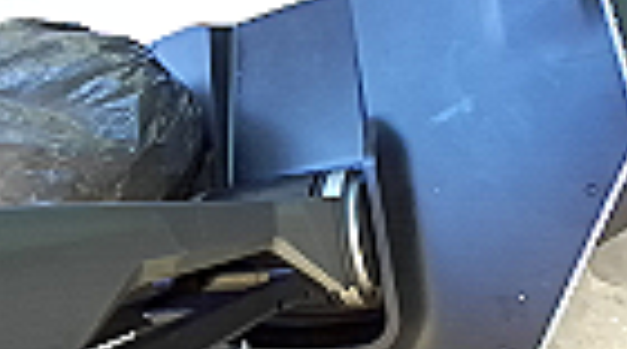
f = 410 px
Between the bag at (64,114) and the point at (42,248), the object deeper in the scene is the bag at (64,114).
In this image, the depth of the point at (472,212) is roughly 37.9 centimetres.
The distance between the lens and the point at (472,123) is 39.4 centimetres.
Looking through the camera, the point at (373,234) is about 36.2 centimetres away.
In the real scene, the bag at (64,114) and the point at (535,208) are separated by 41.9 centimetres, point to point.
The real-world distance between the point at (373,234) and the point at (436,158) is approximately 10.3 centimetres.
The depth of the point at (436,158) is 39.7 centimetres.
